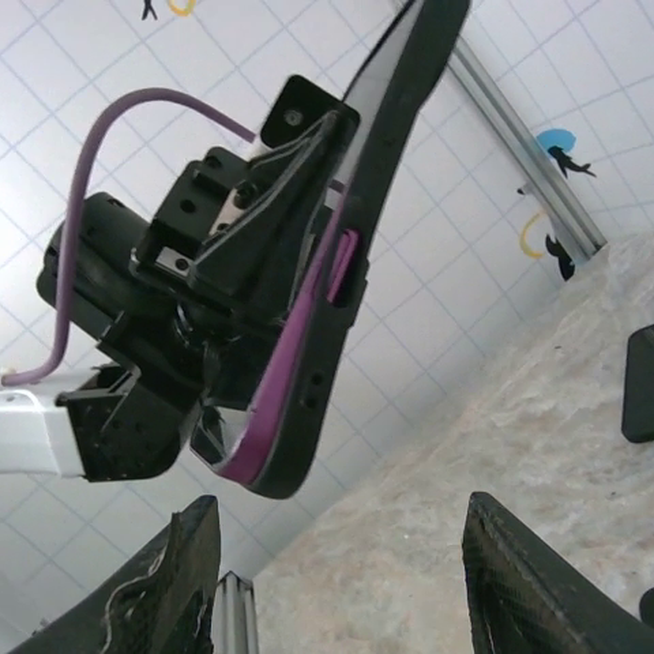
the case seen at (348, 232) forward distance from tips along the gripper's pointing direction: 0.05 m
planar end effector move to the case seen at (348, 232): Right by 0.00 m, then up by 0.04 m
